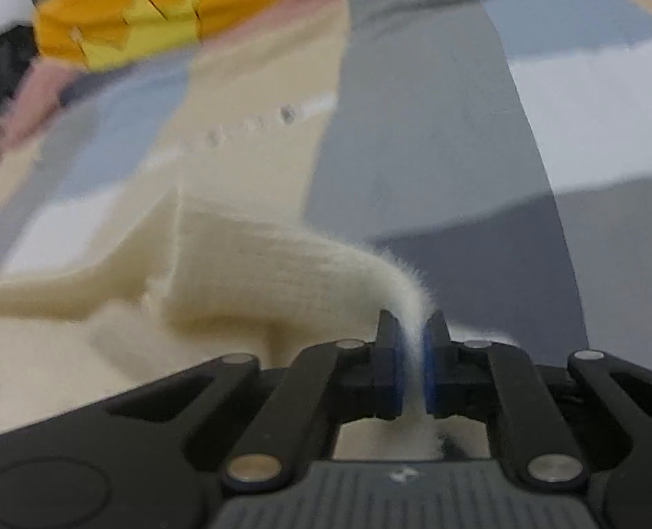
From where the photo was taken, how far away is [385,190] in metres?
0.34

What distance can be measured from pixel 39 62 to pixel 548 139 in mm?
1008

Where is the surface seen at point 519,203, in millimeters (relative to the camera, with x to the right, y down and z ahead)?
(110, -34, 278)

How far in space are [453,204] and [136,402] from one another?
0.25 m

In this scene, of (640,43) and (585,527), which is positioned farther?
(640,43)

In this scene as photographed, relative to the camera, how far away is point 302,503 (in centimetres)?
5.6

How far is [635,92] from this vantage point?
0.31m

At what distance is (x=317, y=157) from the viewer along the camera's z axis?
15.67 inches

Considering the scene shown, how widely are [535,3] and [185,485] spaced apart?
56.3 centimetres

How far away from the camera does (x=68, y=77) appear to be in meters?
0.84

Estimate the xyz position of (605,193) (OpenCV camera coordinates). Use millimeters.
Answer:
(157, -38, 257)

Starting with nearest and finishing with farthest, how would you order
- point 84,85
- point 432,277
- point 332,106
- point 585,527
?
point 585,527 → point 432,277 → point 332,106 → point 84,85

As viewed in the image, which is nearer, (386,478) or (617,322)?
(386,478)

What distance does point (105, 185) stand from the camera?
55.9 centimetres

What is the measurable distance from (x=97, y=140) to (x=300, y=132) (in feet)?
1.30

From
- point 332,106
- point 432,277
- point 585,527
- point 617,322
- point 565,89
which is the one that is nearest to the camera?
point 585,527

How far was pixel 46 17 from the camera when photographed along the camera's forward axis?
962mm

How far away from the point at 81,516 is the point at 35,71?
1081mm

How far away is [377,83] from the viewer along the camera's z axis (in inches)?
17.88

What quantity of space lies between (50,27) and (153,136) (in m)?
0.66

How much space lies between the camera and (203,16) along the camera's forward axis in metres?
0.82

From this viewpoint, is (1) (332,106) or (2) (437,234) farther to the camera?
(1) (332,106)

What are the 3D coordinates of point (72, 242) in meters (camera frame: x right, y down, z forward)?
(-0.266, -0.015, 0.490)
